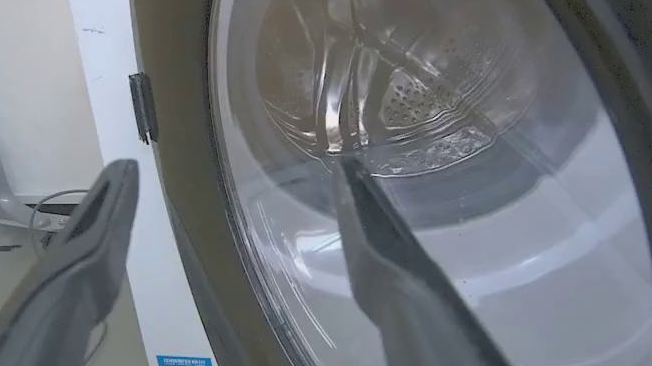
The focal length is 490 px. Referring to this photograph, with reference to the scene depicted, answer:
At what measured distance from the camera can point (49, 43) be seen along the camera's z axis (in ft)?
2.957

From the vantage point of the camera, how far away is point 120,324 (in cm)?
82.5

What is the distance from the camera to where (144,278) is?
1.723ft

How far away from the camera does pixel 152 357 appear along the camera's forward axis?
581mm

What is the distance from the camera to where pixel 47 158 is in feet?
3.379

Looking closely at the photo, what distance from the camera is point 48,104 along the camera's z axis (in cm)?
96.6

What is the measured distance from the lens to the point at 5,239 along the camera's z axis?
1.032 m

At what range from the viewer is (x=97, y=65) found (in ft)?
1.340

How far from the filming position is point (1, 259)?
3.242 feet

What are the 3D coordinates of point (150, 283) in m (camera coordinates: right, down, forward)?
(-0.195, 0.112, 0.527)

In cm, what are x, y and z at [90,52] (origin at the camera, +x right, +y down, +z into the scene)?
(-21.1, -11.6, 40.3)
